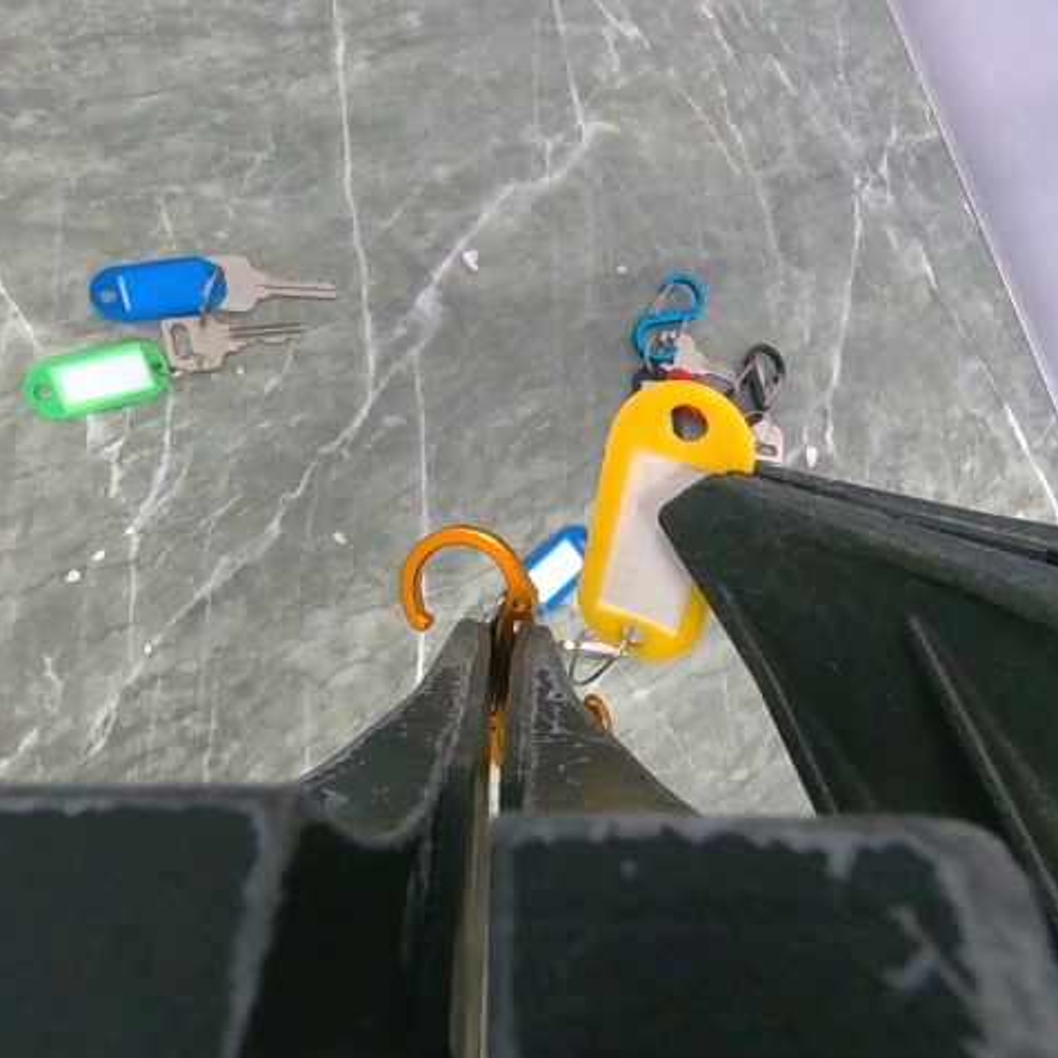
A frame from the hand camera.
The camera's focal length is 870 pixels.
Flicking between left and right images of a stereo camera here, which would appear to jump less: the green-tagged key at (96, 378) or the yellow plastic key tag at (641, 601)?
The green-tagged key.

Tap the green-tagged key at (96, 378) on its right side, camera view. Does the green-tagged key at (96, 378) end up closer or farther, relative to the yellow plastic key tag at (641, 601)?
Farther.

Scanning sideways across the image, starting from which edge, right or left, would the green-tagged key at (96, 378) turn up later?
Right.

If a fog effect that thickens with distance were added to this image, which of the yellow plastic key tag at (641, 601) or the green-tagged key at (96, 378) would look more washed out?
The green-tagged key.

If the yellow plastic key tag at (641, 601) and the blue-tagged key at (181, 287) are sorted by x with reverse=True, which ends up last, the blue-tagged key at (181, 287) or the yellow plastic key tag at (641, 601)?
The blue-tagged key.

